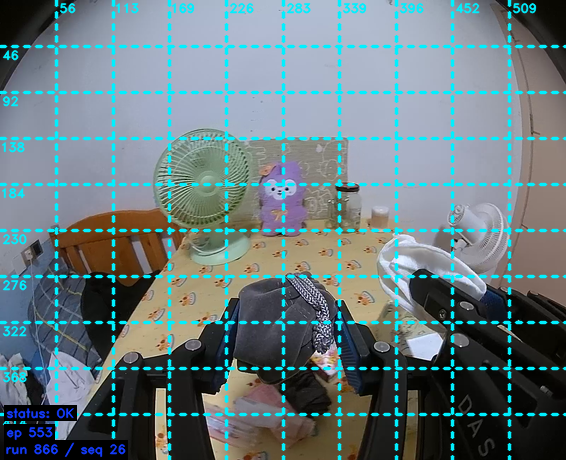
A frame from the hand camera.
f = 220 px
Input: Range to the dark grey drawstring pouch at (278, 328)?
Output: 3.6 inches
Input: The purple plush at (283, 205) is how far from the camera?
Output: 24.1 inches
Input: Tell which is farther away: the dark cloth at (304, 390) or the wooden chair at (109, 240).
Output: the wooden chair
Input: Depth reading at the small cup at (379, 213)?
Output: 24.1 inches
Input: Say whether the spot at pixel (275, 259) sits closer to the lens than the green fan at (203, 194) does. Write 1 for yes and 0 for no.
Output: 0
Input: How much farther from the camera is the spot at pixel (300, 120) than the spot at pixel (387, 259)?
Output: 18.7 inches
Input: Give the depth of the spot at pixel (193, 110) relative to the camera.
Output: 21.8 inches
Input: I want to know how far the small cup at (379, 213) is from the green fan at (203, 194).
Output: 19.4 inches
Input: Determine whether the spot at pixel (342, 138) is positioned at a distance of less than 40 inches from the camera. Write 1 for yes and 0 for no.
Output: 1
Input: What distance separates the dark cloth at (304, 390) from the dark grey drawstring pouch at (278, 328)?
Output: 7.2 inches
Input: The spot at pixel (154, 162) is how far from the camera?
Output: 24.5 inches
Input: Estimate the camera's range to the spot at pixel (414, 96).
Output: 20.9 inches
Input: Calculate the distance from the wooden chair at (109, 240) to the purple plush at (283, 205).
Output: 30.5 inches
